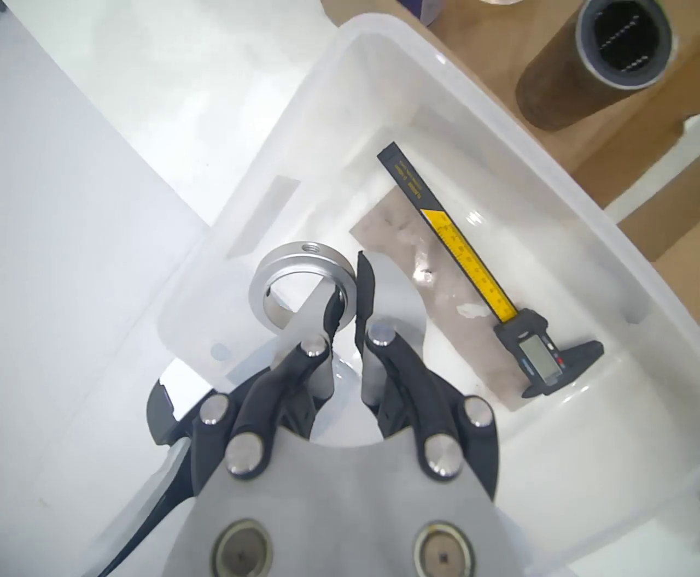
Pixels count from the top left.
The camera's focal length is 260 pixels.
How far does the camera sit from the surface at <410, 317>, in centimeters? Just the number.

9.7

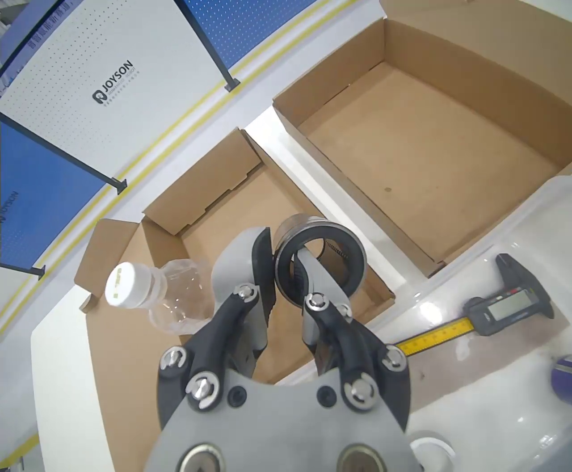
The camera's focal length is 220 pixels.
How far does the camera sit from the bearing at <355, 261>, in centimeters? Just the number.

13.2

